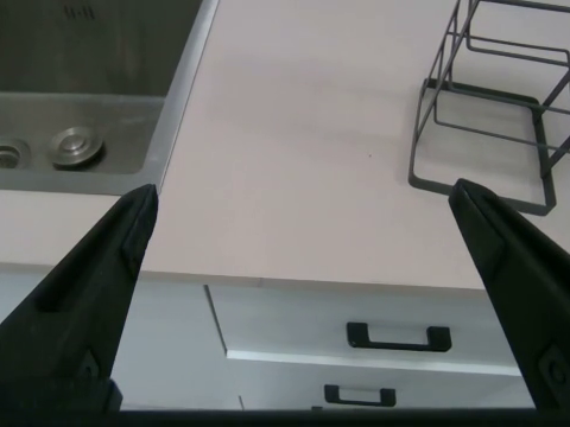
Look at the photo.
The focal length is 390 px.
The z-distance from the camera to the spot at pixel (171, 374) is 0.57 metres.
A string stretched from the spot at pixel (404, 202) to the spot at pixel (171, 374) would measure 0.44 metres.
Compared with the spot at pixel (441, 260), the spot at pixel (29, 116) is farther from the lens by 0.36 metres.
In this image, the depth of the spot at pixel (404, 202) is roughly 0.31 metres.
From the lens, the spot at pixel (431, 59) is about 0.44 metres away.
